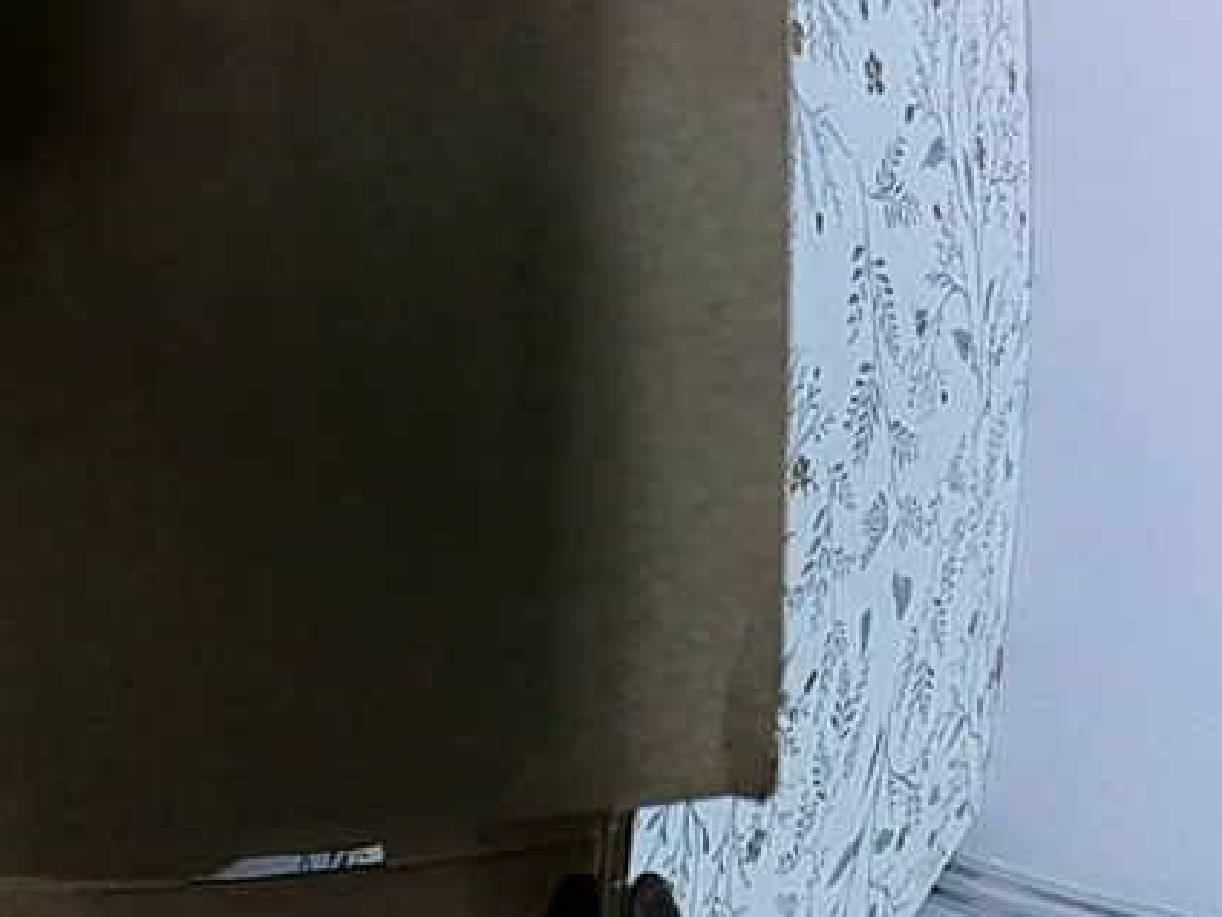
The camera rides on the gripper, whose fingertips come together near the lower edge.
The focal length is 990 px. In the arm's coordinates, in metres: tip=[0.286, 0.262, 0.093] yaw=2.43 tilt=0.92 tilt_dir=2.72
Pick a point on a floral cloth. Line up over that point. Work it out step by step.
Floral cloth: pixel (802, 886)
Where the gripper would land: (177, 666)
Error right in the picture ~ 0.242 m
Error up in the picture ~ -0.204 m
Picture right, in the arm's axes = (cos(yaw), sin(yaw)) = (cos(2.43), sin(2.43)) = (-0.757, 0.653)
Picture up, in the arm's axes = (-sin(yaw), cos(yaw)) = (-0.653, -0.757)
Move = error right * picture right + error up * picture up = 0.242 * (-0.757, 0.653) + (-0.204) * (-0.653, -0.757) = (-0.050, 0.312) m
Target = tip + move = (0.286, 0.262) + (-0.050, 0.312) = (0.236, 0.574) m
Distance to move = sqrt((-0.050)**2 + 0.312**2) = 0.316 m
Already lined up (within 0.02 m)? 0.316 >= 0.02, so no
